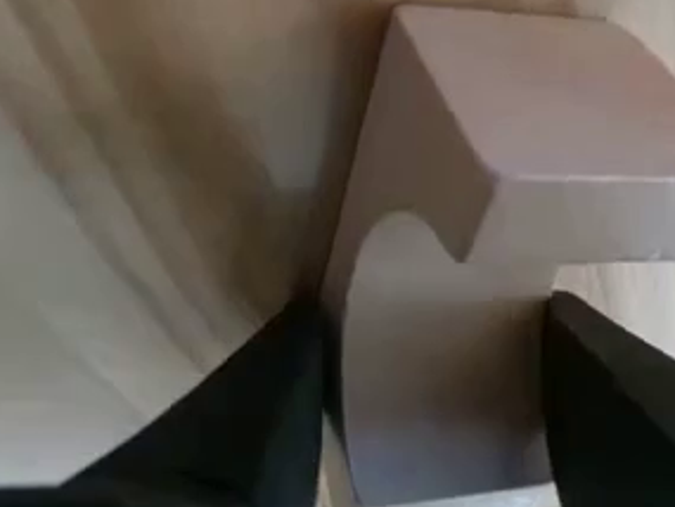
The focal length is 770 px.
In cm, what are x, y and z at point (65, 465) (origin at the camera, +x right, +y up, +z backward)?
(-4.5, -3.5, -13.0)

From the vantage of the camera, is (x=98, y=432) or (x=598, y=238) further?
(x=98, y=432)

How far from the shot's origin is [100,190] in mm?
93

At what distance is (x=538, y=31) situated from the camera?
8.4cm

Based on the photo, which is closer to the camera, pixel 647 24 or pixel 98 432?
pixel 647 24

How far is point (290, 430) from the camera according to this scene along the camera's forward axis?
0.258 ft

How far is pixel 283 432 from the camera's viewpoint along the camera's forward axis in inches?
2.94

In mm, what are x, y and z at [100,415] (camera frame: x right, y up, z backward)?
(-37, -25, -123)

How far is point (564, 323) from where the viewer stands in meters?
0.093

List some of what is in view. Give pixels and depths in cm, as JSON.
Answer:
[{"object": "tan arch", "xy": [505, 245], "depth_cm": 6.8}]

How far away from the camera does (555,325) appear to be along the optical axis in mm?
93

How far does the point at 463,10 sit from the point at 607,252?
32mm

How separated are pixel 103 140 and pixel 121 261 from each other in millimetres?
19

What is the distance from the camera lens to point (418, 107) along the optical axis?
0.076 metres

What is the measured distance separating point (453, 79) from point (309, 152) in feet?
0.091

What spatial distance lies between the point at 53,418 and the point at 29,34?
0.065 m

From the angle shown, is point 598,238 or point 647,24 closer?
point 598,238

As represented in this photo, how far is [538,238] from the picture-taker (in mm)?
68
